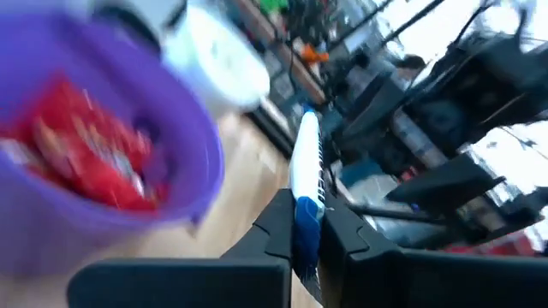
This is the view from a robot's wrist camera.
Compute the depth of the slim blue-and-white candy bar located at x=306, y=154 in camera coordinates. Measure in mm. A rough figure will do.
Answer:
100
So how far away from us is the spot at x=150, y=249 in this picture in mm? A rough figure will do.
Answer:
250
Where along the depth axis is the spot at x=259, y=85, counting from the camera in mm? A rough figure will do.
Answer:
407
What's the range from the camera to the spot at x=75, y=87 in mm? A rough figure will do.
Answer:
196
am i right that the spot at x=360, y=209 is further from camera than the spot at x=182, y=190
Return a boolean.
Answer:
true
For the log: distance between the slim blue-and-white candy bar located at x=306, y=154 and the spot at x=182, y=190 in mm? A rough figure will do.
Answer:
137
